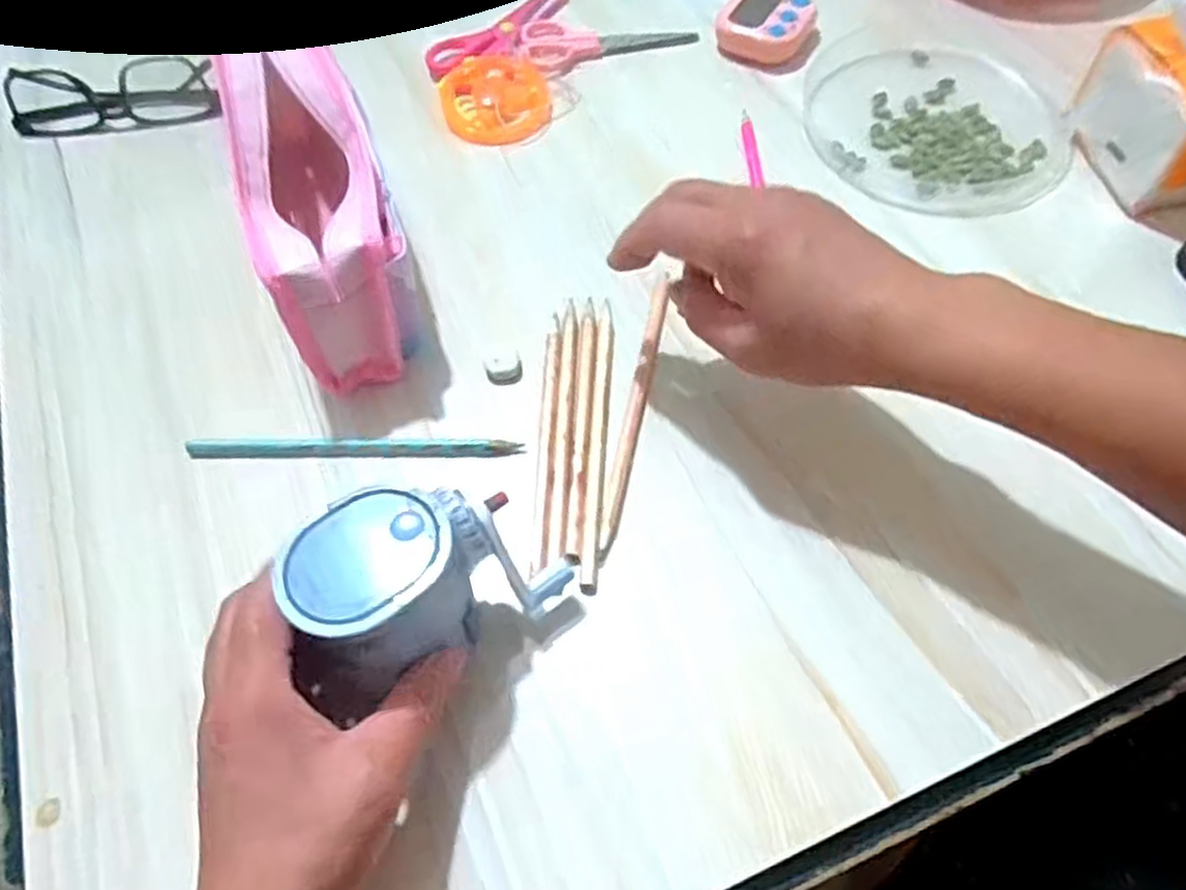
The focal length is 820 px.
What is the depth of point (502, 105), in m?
0.510
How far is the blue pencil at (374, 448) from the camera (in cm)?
38.9
